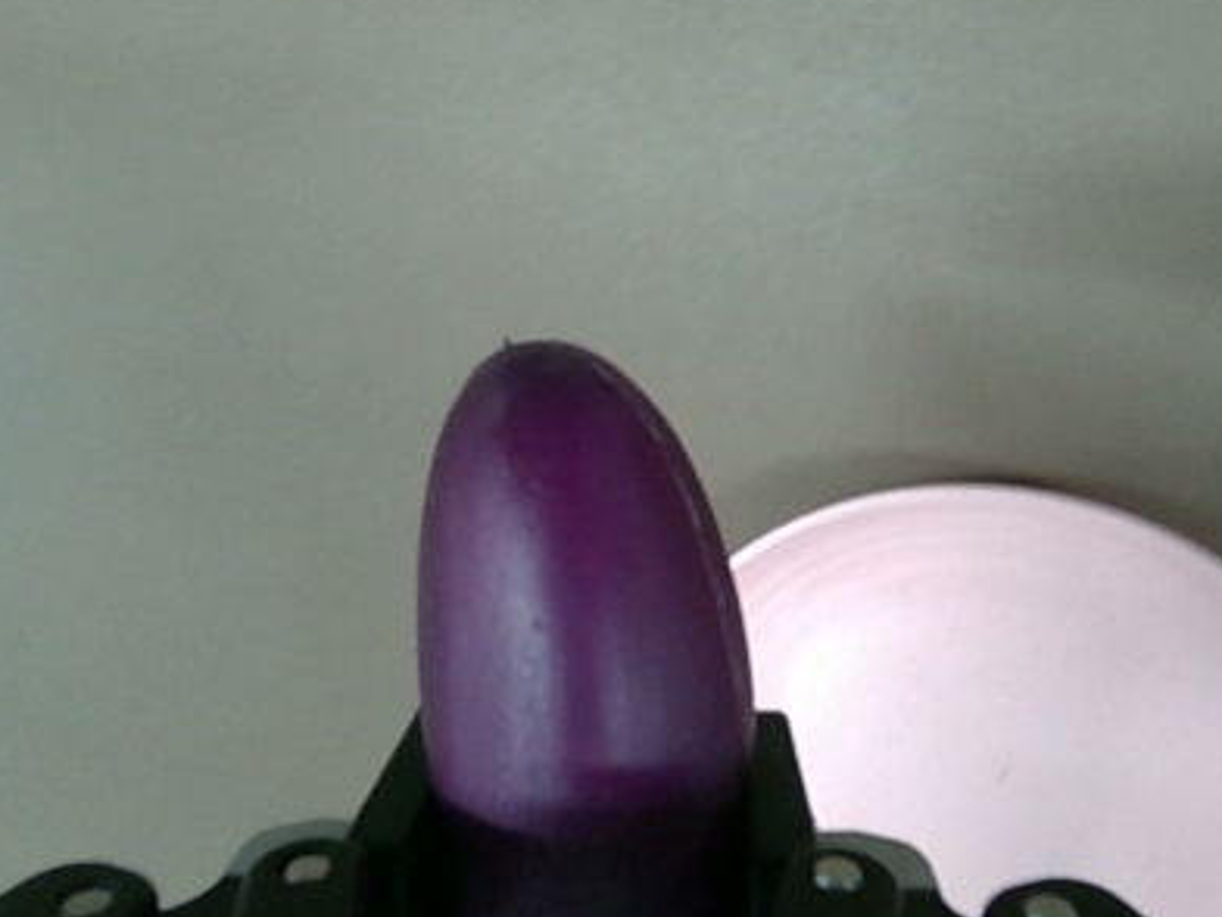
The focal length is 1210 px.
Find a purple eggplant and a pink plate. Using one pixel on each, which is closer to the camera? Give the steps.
Purple eggplant: pixel (587, 712), depth ~ 12.0 cm
Pink plate: pixel (1030, 687), depth ~ 30.6 cm
Comparison: 12.0 < 30.6
Closer to the camera: purple eggplant
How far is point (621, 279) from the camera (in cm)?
33.9
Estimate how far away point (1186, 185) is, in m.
0.287
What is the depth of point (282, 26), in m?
0.364
